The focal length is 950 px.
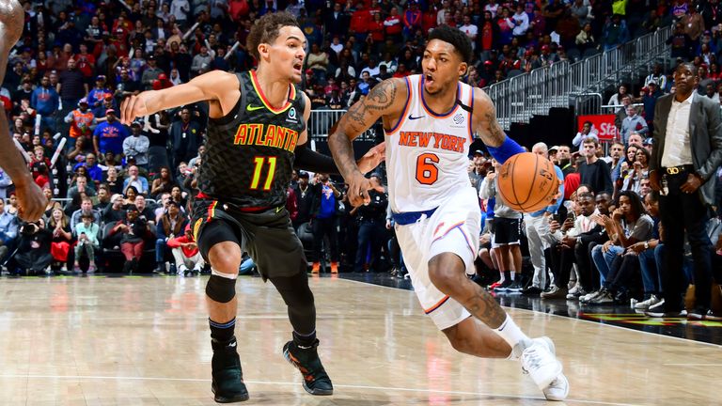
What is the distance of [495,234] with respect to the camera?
1253cm

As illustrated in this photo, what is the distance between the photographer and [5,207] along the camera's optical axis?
16.3 metres

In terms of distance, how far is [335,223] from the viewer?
16.6 metres

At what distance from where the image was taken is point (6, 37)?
321 cm

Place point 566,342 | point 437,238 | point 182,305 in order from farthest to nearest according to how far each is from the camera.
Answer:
point 182,305, point 566,342, point 437,238

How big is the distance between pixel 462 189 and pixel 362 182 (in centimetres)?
77

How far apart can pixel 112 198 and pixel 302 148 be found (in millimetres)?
11764

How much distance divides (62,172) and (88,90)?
286 cm

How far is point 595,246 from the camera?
35.9 ft

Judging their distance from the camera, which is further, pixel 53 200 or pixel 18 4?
pixel 53 200

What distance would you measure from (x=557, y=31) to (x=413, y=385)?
17.1m

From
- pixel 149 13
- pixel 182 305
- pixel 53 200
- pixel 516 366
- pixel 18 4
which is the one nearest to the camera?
pixel 18 4

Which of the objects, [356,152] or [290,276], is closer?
[290,276]

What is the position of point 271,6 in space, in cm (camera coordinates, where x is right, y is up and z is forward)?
(-219, 480, 2323)

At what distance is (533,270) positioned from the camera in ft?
42.2

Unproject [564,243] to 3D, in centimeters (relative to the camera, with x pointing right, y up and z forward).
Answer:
(246, -49, 1154)

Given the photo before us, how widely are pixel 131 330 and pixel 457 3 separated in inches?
624

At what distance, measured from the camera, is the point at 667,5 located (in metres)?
20.8

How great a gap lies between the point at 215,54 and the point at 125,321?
13283 mm

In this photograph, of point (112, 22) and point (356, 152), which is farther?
point (112, 22)

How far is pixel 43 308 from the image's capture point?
10203mm

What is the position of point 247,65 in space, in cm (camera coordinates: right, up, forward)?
(-256, 311, 2156)

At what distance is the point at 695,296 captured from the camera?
9133 millimetres
